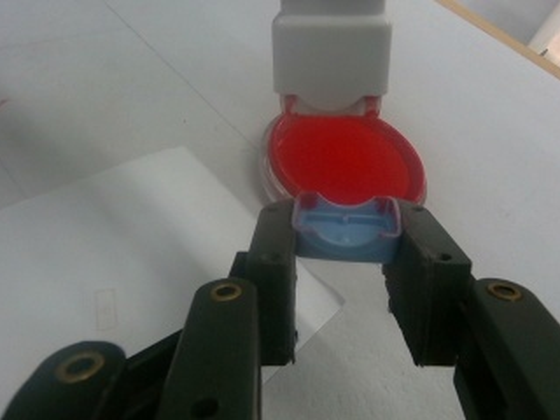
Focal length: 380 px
Which sits closer to the camera, the spot at (62, 224) or the spot at (125, 42), in this frame?
The spot at (62, 224)
How far away does the spot at (16, 125) sit from the point where this was shot, in cm?
16.3 cm
Now determine: the spot at (497, 93) or the spot at (13, 338), which is farther from the camera?
The spot at (497, 93)
Please report the distance between the lens and the spot at (399, 364). I need it in cm.
13.3 cm
Camera distance of the spot at (434, 53), in cm?
29.3 cm
Distance from the spot at (497, 93) to the spot at (13, 338), in cm?
31.6 cm
Between the spot at (62, 224) and the spot at (399, 364), what's the distance, in cm?
13.0 cm
